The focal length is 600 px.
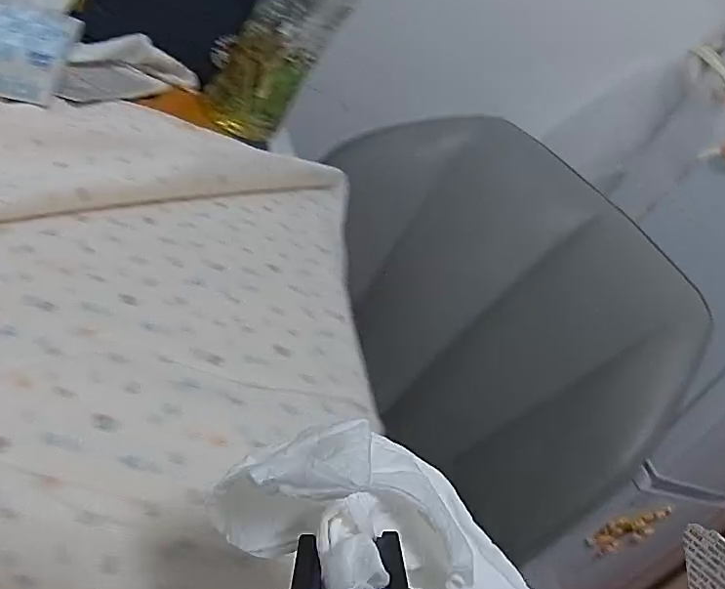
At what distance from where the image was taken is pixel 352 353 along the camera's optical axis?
0.376 m

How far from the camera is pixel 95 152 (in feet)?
1.195

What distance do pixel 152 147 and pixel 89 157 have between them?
0.054m

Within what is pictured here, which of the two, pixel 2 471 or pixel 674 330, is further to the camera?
pixel 674 330

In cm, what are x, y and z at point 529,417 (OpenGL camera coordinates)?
(16.0, -11.4, -55.0)

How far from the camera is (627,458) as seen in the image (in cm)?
45.3

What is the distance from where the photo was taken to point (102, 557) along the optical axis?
0.175 meters

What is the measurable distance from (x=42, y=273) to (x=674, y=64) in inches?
48.00

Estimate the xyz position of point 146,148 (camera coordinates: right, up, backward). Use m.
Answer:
(-0.148, 0.106, -0.394)

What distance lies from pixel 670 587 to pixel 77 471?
4.683ft

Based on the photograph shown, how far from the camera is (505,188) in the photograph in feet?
2.154

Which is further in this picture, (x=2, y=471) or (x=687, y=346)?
(x=687, y=346)

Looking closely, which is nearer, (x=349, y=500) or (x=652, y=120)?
(x=349, y=500)

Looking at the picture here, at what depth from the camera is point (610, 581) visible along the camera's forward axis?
119.9 centimetres

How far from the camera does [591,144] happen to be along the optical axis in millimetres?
1135

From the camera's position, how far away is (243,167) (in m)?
0.453

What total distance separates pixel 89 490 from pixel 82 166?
0.757 feet
